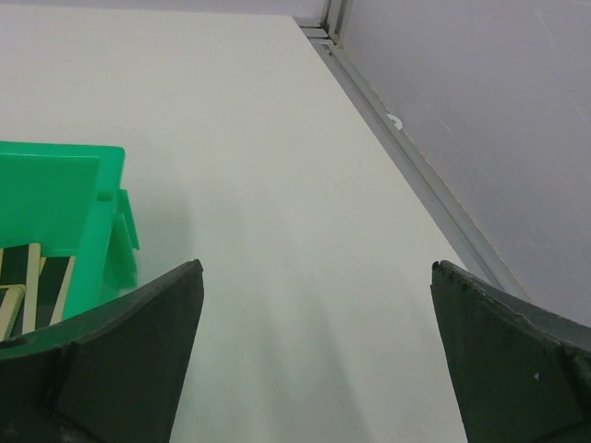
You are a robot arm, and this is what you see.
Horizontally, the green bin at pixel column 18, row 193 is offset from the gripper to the left.
